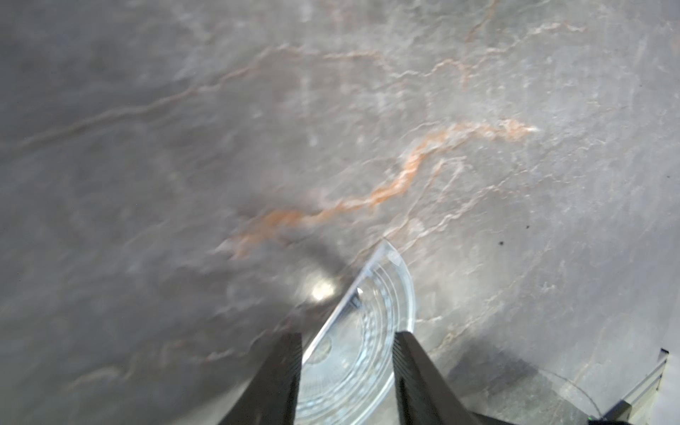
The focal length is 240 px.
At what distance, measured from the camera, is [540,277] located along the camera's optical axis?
0.578ft

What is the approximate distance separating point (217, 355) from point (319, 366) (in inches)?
1.67

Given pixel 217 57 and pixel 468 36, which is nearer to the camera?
pixel 217 57

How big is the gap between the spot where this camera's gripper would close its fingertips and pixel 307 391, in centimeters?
2.9

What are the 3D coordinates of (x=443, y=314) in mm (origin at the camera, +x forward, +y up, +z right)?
(135, -56, 58)

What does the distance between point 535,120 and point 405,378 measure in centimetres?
15.4

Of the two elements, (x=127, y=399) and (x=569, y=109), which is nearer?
(x=127, y=399)

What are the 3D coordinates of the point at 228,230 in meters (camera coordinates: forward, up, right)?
(0.080, -0.007, -0.038)

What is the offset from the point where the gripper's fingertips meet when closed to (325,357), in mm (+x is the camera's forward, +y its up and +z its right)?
(9, -10, -7)

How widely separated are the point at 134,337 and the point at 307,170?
74 mm

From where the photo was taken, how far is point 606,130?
0.602 ft

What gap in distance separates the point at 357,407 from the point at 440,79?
15.1 cm

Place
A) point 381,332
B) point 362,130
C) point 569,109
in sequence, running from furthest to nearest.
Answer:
point 569,109
point 381,332
point 362,130

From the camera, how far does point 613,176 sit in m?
0.203

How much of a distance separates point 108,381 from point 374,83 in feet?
0.426

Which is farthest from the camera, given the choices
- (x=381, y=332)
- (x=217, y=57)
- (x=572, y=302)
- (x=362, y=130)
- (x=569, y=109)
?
(x=572, y=302)

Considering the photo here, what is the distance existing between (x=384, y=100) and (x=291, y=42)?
0.040m

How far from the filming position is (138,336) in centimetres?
7.4

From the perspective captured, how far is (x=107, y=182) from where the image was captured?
0.215ft

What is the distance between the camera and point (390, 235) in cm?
11.0

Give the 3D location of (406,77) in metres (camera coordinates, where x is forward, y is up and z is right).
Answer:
(0.100, 0.052, 0.027)

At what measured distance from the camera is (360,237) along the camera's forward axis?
103 mm

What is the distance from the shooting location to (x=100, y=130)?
0.063m

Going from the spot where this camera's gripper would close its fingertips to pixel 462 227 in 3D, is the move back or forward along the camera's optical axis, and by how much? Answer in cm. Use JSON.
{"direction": "forward", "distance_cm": 3.5}

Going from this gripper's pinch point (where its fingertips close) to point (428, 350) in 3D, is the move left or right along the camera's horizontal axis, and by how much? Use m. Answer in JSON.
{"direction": "right", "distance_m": 0.049}

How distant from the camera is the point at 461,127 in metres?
0.118

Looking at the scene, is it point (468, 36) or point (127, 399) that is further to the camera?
point (468, 36)
